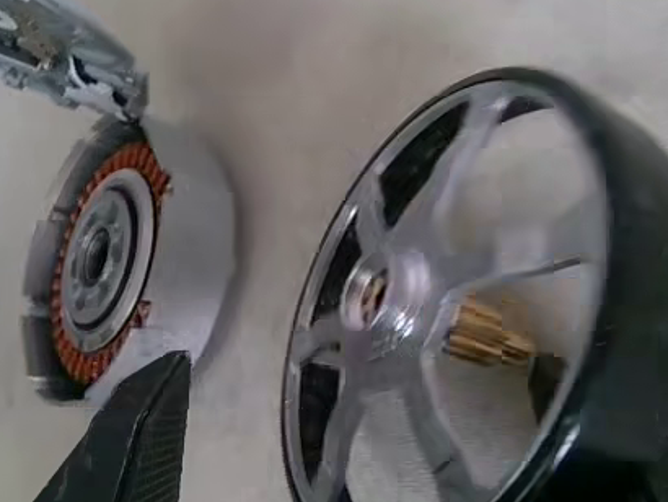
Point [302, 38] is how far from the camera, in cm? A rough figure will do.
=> Somewhere near 20 cm.
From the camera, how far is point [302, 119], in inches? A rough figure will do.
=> Its depth is about 7 in.
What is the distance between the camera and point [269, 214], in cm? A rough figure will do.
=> Maybe 19 cm.
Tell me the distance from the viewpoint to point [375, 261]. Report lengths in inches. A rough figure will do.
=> It's about 5 in away.
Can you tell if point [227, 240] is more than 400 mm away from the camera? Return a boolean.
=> False
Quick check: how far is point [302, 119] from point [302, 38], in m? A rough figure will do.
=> Best guess: 0.03 m.
